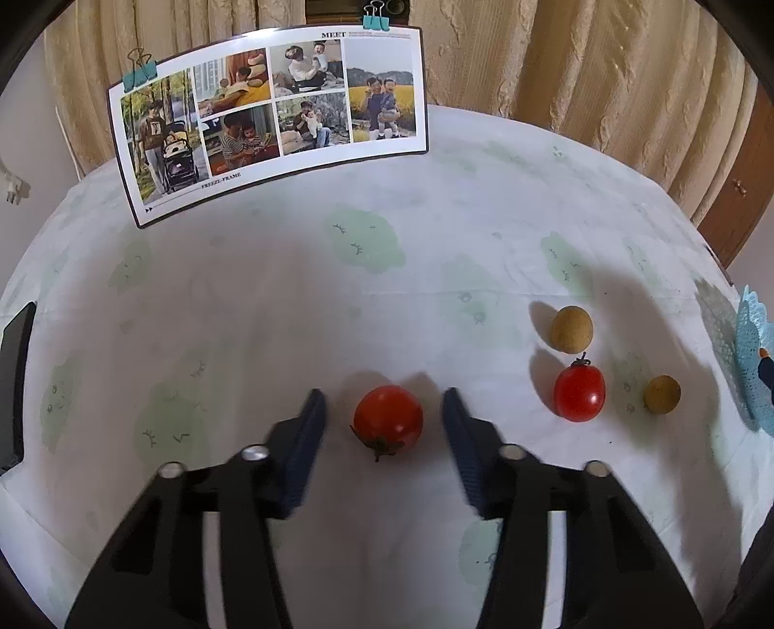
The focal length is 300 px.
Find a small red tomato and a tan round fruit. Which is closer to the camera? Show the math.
Small red tomato: at (388, 418), depth ≈ 10.4 cm
Tan round fruit: at (571, 328), depth ≈ 13.6 cm
Compare the depths: 10.4 < 13.6
Closer: small red tomato
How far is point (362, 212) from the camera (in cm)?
20.4
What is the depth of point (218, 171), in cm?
20.1
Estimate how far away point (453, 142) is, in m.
0.295
